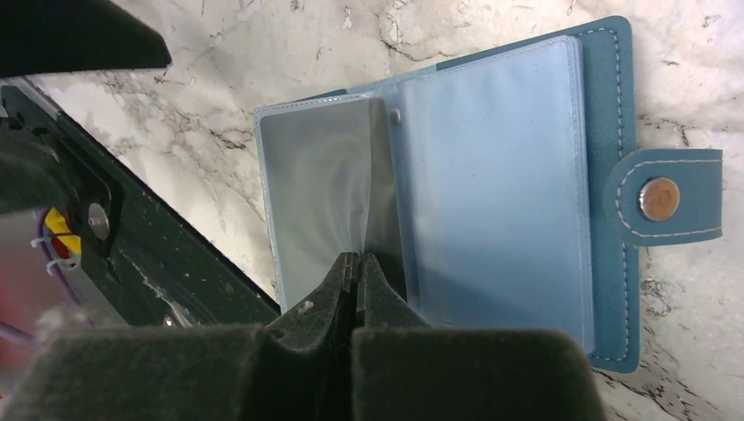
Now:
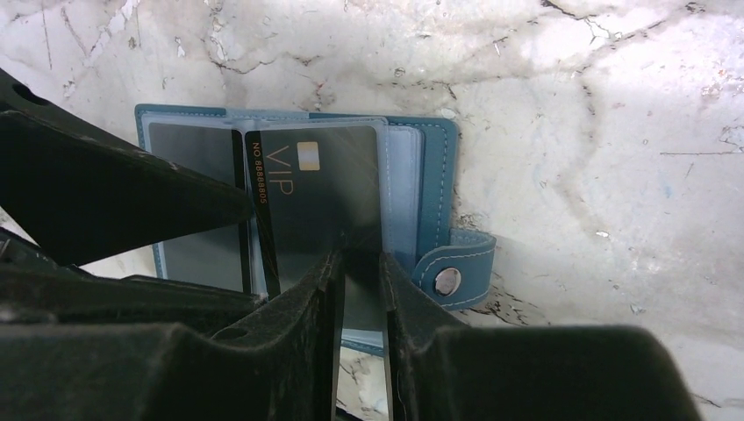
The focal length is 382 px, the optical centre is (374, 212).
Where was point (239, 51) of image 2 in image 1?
[418, 35]
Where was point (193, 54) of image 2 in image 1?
[361, 29]
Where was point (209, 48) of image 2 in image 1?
[381, 25]
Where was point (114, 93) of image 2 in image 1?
[261, 53]
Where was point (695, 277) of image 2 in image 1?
out of view
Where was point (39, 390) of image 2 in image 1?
on the gripper
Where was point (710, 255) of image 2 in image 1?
out of view
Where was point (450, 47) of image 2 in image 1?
[702, 83]
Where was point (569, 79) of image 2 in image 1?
out of view
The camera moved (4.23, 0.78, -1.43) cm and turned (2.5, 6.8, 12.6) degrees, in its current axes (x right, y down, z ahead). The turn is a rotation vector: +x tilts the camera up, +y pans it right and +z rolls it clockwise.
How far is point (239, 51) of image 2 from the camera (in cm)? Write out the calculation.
In image 1: (418, 35)
Lens distortion: small
Corrected for the turn = (418, 35) rotated by (-2.5, -6.8, -12.6) degrees = (335, 55)
Parallax in x = 335 - 239 = 96 px
Pixels from centre = 335 - 374 = -39 px
Depth = (focal length * move right - pixels from centre * move ahead) / parallax = (382 * 4.23 - (-39) * (-1.43)) / 96 = (1615.86 - 55.77) / 96 = 1560.09 / 96 = 16.3 cm
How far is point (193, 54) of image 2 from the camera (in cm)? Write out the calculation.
In image 1: (361, 29)
Lens distortion: small
Corrected for the turn = (361, 29) rotated by (-2.5, -6.8, -12.6) degrees = (278, 58)
Parallax in x = 278 - 193 = 85 px
Pixels from centre = 278 - 374 = -96 px
Depth = (focal length * move right - pixels from centre * move ahead) / parallax = (382 * 4.23 - (-96) * (-1.43)) / 85 = (1615.86 - 137.28) / 85 = 1478.58 / 85 = 17.4 cm
